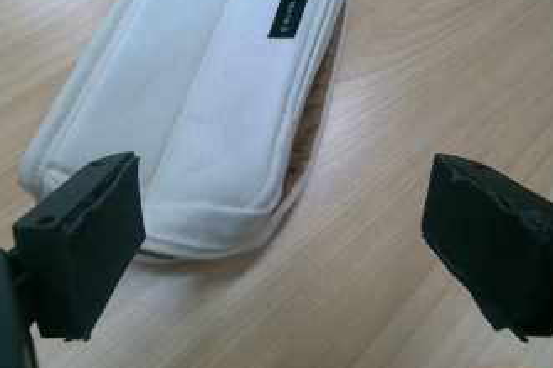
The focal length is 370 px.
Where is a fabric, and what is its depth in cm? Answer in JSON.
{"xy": [185, 93], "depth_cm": 18.9}
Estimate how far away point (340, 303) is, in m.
0.162
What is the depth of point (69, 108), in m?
0.185
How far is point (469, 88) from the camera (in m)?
0.212
